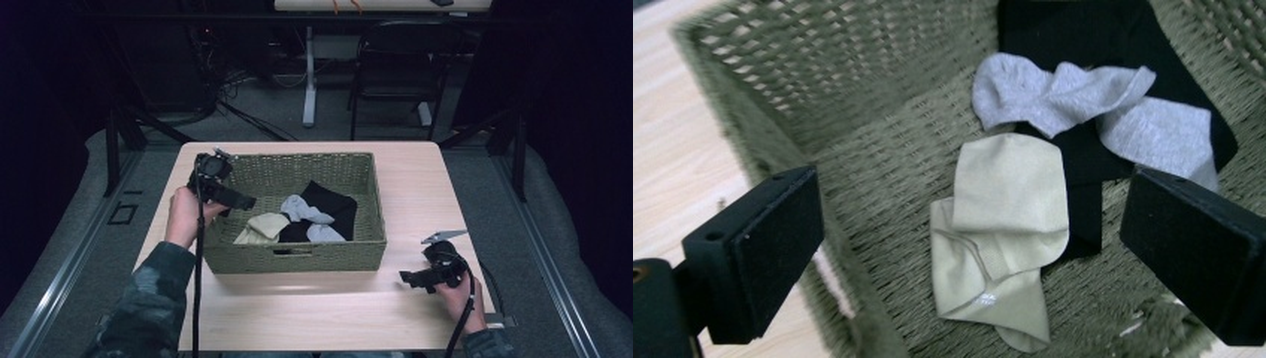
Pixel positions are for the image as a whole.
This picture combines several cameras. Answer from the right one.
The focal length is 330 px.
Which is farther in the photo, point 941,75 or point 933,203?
point 941,75

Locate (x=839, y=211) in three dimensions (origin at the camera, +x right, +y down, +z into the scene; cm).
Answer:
(-8.7, 2.5, 25.6)

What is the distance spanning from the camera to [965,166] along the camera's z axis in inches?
9.36

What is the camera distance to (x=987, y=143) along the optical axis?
9.92 inches

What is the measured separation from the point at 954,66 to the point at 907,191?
0.12 meters

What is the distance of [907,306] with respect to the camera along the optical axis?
0.24 m

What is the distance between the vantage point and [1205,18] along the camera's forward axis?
0.30 m

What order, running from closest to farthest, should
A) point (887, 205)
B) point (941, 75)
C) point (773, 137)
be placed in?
point (773, 137) < point (887, 205) < point (941, 75)

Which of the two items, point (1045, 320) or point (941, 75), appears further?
point (941, 75)

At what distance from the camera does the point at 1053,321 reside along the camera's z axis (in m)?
0.24

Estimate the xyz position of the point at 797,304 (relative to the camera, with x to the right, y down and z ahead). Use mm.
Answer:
(-114, 95, 243)

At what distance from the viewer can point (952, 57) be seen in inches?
11.45

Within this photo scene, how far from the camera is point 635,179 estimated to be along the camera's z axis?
0.871ft

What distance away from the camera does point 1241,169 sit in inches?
10.61

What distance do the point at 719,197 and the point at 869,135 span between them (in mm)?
132

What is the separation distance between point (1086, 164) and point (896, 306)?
0.18 meters

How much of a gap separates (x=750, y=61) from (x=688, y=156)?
0.423ft
